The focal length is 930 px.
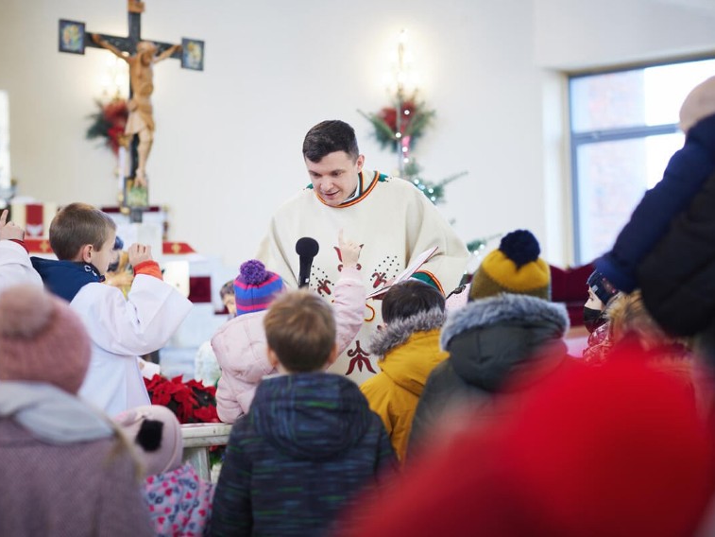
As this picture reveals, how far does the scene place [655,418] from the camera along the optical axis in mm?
1089

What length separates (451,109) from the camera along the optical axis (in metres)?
10.4

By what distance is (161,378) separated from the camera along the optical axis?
13.1 feet

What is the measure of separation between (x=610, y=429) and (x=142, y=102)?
8596mm

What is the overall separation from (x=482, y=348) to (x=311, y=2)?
936 centimetres

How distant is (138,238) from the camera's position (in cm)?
761

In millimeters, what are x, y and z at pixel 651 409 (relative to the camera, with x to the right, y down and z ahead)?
(345, 166, 1090)

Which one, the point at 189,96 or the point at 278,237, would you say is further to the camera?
the point at 189,96

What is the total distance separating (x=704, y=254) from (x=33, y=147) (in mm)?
10358

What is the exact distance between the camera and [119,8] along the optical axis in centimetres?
1102

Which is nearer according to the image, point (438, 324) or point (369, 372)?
point (438, 324)

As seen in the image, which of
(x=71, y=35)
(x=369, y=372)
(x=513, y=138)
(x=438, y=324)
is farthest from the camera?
(x=513, y=138)

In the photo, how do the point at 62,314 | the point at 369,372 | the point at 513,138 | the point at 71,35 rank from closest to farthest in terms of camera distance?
the point at 62,314 → the point at 369,372 → the point at 71,35 → the point at 513,138

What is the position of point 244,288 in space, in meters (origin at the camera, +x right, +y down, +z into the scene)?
(-0.37, 0.07, 3.03)

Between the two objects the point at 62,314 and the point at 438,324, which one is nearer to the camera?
the point at 62,314

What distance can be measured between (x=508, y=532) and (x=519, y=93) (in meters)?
9.52

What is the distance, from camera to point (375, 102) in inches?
424

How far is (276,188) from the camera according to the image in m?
11.0

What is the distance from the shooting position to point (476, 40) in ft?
34.0

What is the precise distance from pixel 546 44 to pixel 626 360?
373 inches

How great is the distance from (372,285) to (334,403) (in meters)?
1.71

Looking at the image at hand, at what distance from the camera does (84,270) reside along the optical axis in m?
3.20

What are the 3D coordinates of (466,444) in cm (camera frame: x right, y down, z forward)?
(14, 23, 119)
